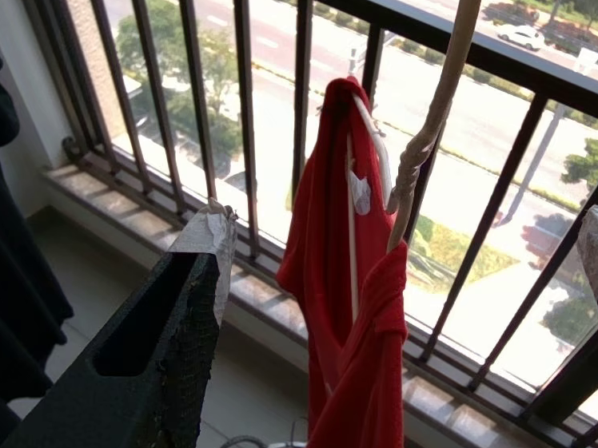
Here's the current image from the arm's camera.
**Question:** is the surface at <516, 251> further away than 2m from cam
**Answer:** No

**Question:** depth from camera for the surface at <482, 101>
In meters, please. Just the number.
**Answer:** 0.72

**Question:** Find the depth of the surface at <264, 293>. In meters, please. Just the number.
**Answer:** 1.34

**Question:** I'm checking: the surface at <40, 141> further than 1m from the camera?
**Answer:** Yes

